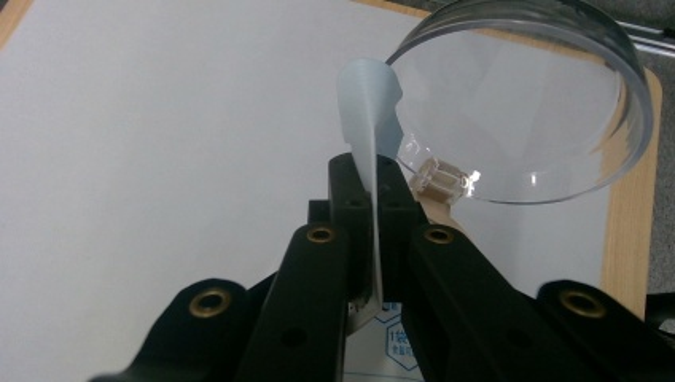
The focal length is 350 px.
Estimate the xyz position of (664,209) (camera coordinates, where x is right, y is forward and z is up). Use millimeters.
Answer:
(877, 919, -49)

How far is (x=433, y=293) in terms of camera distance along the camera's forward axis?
0.216 ft

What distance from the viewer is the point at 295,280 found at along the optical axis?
64mm

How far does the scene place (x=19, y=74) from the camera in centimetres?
28.6

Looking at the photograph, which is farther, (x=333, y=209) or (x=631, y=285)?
(x=631, y=285)

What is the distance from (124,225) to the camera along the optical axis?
0.828ft

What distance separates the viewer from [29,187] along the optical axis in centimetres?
26.1

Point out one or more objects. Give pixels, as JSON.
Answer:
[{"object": "clear bowl", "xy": [557, 159]}, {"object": "pale packet", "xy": [366, 120]}]

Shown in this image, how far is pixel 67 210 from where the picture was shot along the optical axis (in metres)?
0.255

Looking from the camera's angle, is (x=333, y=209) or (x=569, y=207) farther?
(x=569, y=207)

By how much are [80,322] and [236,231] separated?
121 mm

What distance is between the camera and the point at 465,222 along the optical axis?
0.253 metres

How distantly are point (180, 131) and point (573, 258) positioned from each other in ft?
1.018

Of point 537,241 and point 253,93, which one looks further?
point 253,93

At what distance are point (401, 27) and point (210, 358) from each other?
30.6 cm

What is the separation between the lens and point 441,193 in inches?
5.84

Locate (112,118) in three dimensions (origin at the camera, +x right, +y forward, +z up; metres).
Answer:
(-0.181, 0.275, 0.058)

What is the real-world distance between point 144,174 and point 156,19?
5.60 inches
